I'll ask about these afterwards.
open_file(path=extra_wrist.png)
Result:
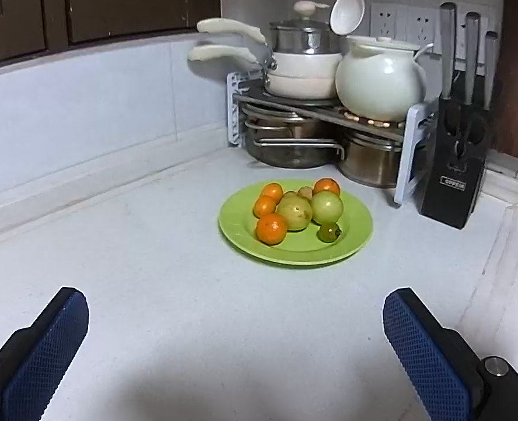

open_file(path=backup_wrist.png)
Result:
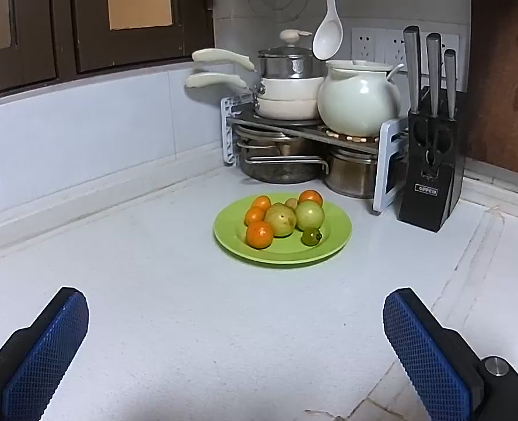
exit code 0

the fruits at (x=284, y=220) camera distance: 0.545 meters
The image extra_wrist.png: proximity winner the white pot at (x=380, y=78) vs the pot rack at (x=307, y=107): The white pot
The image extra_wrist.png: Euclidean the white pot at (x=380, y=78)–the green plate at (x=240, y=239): 0.315 meters
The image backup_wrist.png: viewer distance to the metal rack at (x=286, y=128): 0.694 meters
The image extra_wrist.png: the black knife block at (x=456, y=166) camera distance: 0.489 meters
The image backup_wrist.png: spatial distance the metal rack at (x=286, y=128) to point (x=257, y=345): 0.448 meters
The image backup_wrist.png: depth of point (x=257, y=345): 0.375 meters
